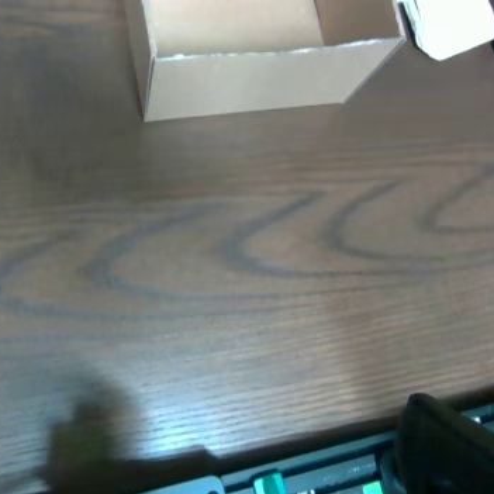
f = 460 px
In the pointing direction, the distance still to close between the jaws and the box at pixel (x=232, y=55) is 0.266 meters.
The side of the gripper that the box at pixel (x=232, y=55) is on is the right.
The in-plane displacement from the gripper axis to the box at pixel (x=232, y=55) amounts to 0.032 meters right and 0.057 meters up.
